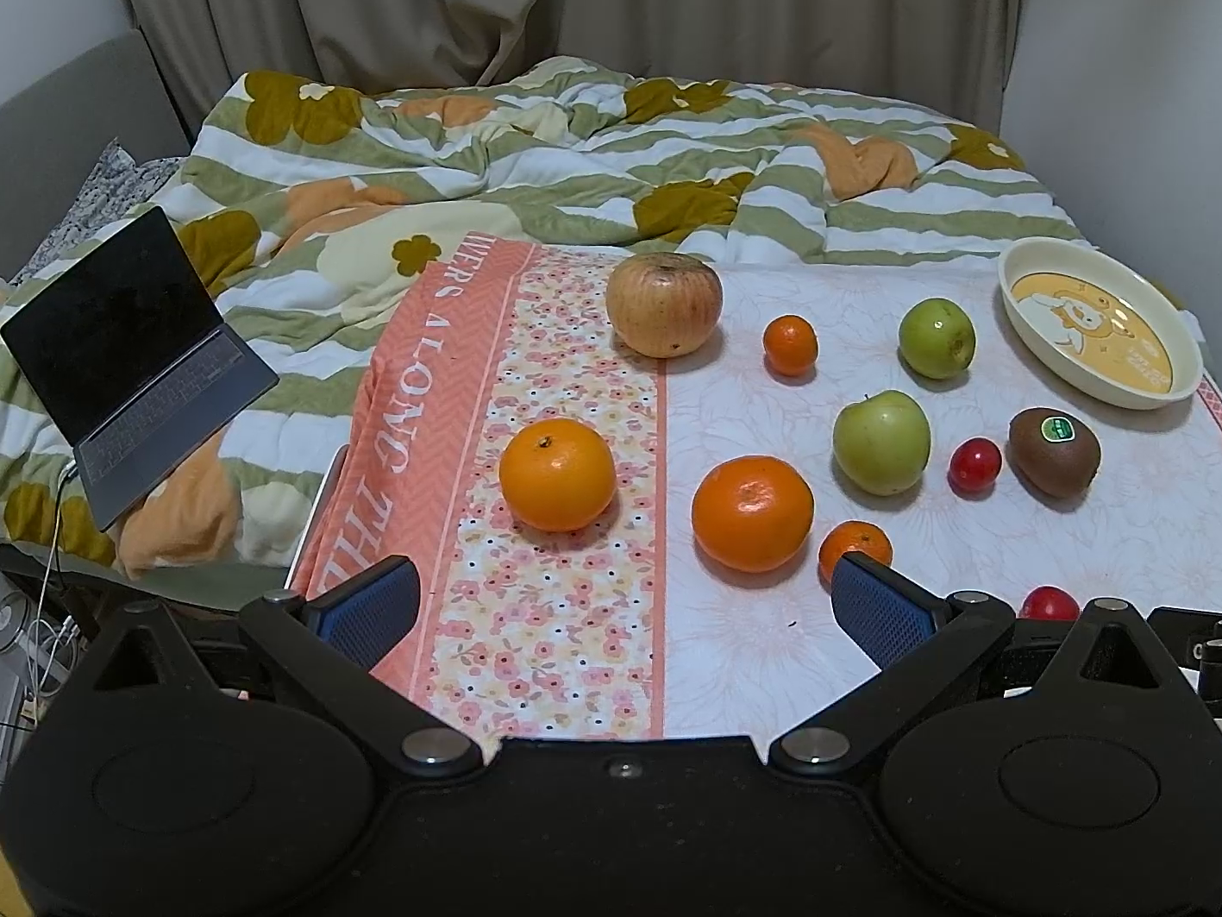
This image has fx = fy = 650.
Is the laptop's pixel x-coordinate greater than half the image width?
Answer:
No
Imagine walking toward the camera from a point far beyond both objects along its line of sight. Which would you reach second, the orange at (753, 507) or the laptop?
Answer:
The orange
In the camera's view, which way would the laptop need to slide to line up with the orange at (753, 507): left or right?
Answer:
Right
Suppose the image is rotated 180 degrees. Which of the orange at (753, 507) or the laptop would end up nearer the bottom edge?
Answer:
The laptop
